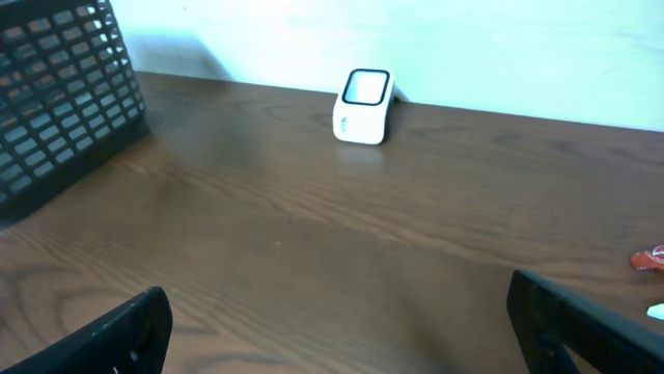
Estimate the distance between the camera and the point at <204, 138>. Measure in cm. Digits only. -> 64.7
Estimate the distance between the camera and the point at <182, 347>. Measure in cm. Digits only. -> 34.9
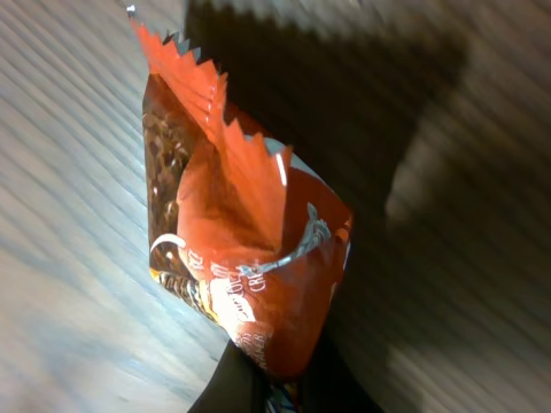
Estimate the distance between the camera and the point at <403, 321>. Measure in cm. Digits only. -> 9.0
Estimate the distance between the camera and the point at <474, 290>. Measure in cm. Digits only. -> 8.1
